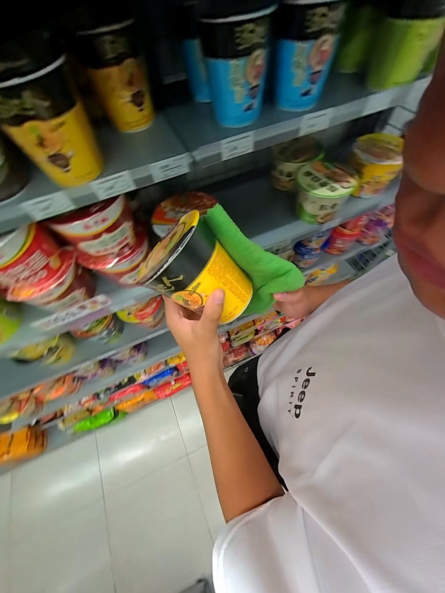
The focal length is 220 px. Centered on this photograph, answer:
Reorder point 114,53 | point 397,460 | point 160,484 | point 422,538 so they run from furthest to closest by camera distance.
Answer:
point 160,484 → point 114,53 → point 397,460 → point 422,538

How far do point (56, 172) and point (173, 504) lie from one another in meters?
1.529

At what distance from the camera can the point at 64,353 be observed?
27.42 inches

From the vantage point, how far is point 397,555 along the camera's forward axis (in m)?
0.096

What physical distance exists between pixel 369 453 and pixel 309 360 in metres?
0.112

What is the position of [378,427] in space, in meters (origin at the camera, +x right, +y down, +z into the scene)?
(0.097, 0.081, 0.137)

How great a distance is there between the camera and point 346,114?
1.217ft

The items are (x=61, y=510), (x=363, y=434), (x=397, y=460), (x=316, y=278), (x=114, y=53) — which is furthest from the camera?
(x=61, y=510)

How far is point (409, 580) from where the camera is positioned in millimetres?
89

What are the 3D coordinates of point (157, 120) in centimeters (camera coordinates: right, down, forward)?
(-11.4, -30.7, 38.6)

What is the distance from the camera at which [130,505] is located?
1187 millimetres

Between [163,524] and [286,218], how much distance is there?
1568mm

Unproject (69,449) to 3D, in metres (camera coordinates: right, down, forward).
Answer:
(-1.127, 1.133, 1.630)

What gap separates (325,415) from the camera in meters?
0.173

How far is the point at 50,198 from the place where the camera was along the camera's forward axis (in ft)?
0.969

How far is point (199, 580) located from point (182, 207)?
1.619 meters

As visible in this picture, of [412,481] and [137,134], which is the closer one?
[412,481]

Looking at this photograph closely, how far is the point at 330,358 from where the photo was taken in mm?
210

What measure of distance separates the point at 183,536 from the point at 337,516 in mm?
1476

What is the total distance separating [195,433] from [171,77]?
5.399 feet

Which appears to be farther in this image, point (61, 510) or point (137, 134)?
point (61, 510)

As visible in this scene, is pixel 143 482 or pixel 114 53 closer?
pixel 114 53

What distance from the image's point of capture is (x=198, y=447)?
1.359 metres
